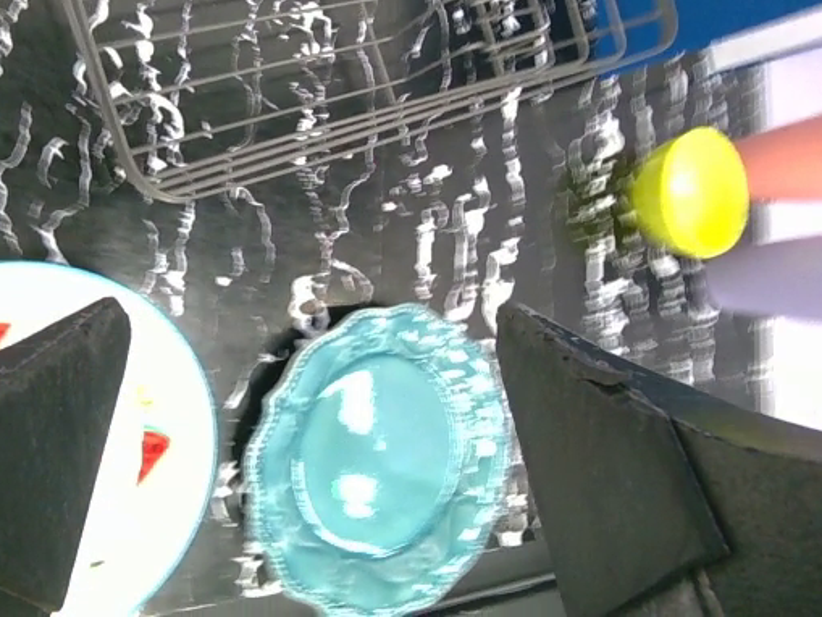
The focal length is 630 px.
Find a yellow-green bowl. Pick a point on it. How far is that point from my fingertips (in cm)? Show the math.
Where the fingertips would meet: at (315, 317), depth: about 14.9 cm
Yellow-green bowl: at (688, 193), depth: about 57.9 cm
Forward = object depth - fingertip depth = 57.9 - 14.9 = 43.0 cm
Right of the fingertips: about 34.0 cm
Down from the fingertips: about -5.9 cm
Distance = sqrt(forward^2 + right^2 + down^2) = sqrt(43.0^2 + 34.0^2 + (-5.9)^2) = 55.1 cm
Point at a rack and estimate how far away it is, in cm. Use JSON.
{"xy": [280, 10], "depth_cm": 42.8}
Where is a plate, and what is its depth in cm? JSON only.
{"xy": [377, 454], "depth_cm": 43.0}
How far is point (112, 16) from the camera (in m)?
0.374
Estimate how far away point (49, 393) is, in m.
0.103
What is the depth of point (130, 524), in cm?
35.3
